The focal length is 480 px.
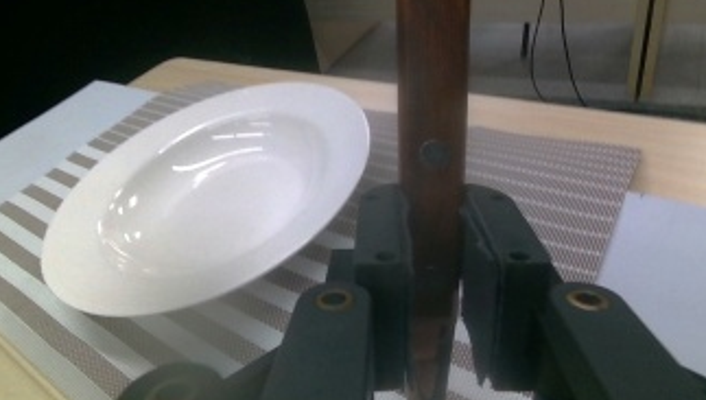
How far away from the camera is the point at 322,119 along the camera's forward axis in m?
0.325

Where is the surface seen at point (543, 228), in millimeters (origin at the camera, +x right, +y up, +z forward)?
(101, -15, 245)

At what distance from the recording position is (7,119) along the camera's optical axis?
768 mm

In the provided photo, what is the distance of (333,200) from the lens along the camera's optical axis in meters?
0.256

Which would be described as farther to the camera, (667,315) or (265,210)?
(265,210)

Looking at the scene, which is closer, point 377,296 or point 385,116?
point 377,296

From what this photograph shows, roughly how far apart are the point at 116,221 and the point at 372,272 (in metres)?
0.296

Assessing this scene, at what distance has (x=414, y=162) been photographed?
0.292ft

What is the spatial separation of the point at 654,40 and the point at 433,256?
137.6cm

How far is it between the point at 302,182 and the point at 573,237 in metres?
0.169

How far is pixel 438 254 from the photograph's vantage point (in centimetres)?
9.2

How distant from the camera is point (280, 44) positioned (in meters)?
1.254

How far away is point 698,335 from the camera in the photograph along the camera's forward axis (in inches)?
7.20

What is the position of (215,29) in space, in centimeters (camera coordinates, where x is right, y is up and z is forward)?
(-30.0, 37.5, 106.3)

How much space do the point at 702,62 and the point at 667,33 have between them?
166 millimetres

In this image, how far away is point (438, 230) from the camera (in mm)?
90

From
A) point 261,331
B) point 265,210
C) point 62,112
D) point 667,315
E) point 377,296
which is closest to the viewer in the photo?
point 377,296

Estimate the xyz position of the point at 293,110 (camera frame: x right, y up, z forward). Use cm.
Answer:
(-4.2, 6.5, 34.6)

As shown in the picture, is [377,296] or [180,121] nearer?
[377,296]

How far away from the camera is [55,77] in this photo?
81.4 centimetres

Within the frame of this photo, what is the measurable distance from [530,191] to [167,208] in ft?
0.791

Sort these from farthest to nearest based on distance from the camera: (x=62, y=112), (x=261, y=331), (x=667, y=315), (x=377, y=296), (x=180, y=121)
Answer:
(x=62, y=112), (x=180, y=121), (x=261, y=331), (x=667, y=315), (x=377, y=296)

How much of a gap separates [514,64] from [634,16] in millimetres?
434
